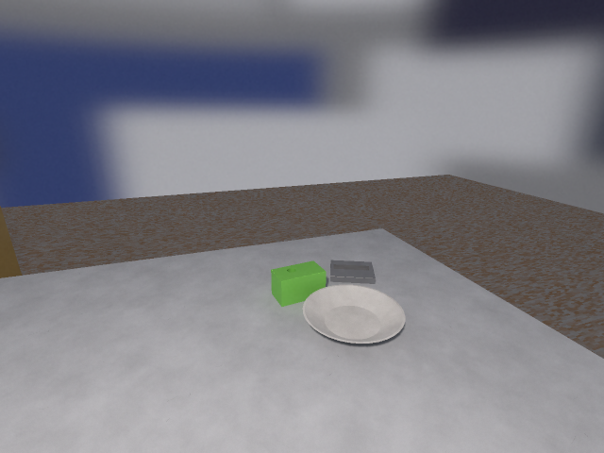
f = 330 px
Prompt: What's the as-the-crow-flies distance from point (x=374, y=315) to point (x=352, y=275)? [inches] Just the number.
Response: 4.5

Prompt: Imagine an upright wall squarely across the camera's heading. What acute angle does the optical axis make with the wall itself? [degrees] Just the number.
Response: 70

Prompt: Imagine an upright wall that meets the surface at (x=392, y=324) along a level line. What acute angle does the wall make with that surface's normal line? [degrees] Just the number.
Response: 36

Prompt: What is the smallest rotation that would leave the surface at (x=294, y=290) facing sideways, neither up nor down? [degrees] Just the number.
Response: 0

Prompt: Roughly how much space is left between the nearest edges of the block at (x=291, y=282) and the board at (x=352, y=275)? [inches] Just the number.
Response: 1.2

